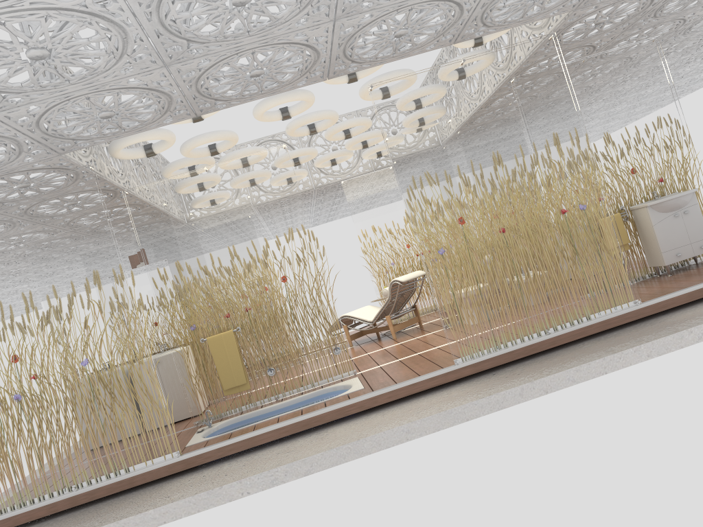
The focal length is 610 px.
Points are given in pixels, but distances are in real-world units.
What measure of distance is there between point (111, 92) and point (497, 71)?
10.8 feet

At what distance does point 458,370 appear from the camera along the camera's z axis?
5.39 metres

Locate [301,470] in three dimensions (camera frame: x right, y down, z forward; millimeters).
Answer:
(-378, 1552, 4565)

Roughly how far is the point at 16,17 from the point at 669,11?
21.7 feet

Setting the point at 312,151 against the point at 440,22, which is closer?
the point at 440,22

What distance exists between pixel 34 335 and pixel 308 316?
262cm

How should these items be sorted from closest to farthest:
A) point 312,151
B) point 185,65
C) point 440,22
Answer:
point 185,65 < point 440,22 < point 312,151

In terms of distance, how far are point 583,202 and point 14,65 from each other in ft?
15.0

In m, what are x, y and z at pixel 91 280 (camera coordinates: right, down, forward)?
(-2.20, 0.15, 5.15)

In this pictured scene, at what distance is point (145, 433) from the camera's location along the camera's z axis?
5.14m

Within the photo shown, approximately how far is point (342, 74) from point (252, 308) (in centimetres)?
259

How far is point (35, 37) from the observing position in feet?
10.9

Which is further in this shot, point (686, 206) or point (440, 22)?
point (686, 206)

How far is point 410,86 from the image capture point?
544cm

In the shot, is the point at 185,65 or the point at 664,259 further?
the point at 664,259

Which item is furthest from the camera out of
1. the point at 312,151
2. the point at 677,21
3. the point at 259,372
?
the point at 312,151

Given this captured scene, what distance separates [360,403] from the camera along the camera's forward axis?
5.31 m

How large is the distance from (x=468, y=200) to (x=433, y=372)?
5.14ft

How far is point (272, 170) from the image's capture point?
656 cm

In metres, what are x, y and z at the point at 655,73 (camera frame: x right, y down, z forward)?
(3.48, -2.17, 6.95)

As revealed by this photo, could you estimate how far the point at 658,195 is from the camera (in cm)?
678

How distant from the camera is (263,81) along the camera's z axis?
5044 mm

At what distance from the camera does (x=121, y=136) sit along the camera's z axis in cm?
531
